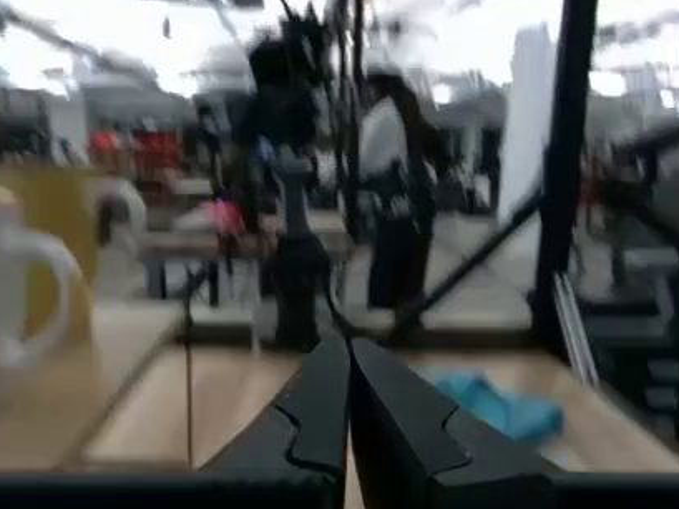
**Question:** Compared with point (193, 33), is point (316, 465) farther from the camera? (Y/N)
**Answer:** N

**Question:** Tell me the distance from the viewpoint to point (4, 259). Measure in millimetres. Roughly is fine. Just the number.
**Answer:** 228

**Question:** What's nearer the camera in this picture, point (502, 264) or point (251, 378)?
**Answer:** point (251, 378)

